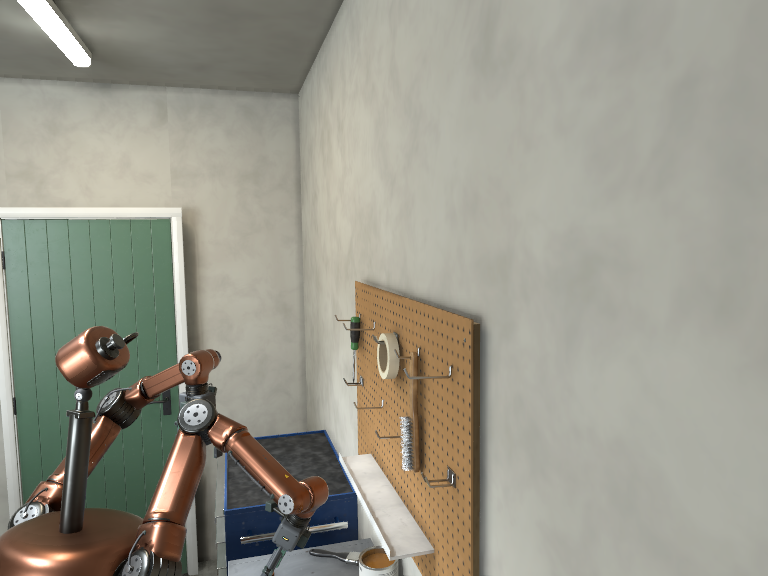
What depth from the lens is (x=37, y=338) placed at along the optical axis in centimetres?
281.2

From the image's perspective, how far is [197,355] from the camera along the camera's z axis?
5.236ft

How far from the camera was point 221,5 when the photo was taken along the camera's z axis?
194.6 centimetres

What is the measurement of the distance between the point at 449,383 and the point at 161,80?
254.2 centimetres

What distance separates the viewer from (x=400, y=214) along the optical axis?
54.32 inches

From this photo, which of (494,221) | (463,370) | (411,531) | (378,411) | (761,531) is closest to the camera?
(761,531)

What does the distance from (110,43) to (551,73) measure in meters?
2.215

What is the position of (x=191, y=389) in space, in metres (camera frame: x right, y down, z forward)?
(-0.557, 0.294, 1.599)

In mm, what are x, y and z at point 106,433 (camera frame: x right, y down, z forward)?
(-835, 438, 1663)

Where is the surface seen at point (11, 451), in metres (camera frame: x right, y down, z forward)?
(-1.893, 0.831, 2.810)

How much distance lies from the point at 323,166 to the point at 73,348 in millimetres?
1417

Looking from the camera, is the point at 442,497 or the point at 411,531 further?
the point at 411,531

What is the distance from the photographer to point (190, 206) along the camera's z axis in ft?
10.019

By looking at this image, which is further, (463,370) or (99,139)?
(99,139)

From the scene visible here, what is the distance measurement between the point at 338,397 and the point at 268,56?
1.552m

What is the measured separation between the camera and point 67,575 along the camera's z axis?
1.193m

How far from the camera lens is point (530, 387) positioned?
2.643ft

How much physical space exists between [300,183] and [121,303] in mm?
1168

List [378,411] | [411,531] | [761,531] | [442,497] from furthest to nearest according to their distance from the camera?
[378,411], [411,531], [442,497], [761,531]

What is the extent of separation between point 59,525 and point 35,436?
183.8 centimetres

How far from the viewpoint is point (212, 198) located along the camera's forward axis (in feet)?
10.109

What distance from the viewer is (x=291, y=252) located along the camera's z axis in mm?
3224

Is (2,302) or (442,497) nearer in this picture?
(442,497)
